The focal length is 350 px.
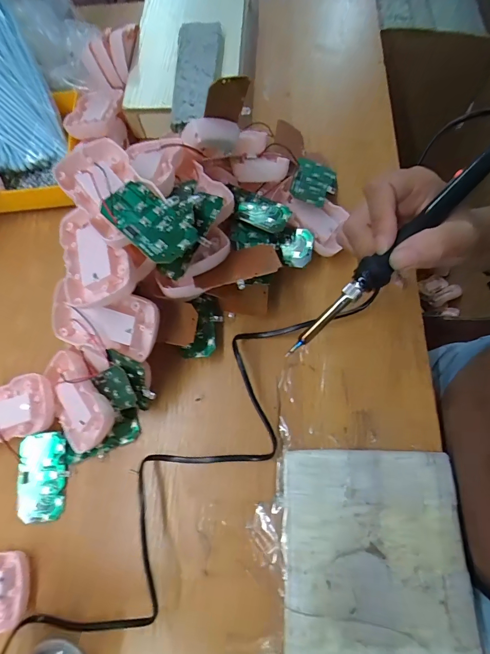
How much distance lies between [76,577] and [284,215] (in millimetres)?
357

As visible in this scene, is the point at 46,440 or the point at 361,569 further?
the point at 46,440

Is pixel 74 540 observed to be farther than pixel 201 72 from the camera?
No

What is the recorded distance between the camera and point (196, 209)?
0.939ft

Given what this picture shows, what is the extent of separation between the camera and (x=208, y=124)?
31.1 cm

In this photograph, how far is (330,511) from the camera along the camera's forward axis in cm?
29.0

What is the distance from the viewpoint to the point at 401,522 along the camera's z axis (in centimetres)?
28.4

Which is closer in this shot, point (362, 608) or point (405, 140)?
point (362, 608)

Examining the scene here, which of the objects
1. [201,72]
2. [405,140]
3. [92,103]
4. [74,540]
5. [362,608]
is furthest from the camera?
[405,140]

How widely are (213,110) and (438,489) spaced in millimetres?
374

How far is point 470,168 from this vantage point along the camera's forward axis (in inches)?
8.93

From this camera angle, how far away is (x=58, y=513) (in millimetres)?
308

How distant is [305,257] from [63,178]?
8.59 inches

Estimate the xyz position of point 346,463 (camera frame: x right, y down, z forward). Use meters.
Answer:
(0.088, 0.118, 0.302)

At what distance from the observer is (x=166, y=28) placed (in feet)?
1.42

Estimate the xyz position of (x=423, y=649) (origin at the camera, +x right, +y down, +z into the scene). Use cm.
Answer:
(13.2, 23.7, 25.8)

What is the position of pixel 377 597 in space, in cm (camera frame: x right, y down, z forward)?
(10.2, 20.8, 27.0)

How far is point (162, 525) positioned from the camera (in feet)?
0.98

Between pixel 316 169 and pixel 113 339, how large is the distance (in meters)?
0.27

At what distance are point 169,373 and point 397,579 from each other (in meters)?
0.26

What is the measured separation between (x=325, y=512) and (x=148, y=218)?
0.888 ft

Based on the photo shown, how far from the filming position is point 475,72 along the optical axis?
864 mm

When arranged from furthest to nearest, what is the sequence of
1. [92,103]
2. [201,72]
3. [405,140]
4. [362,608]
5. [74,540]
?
[405,140], [92,103], [201,72], [74,540], [362,608]
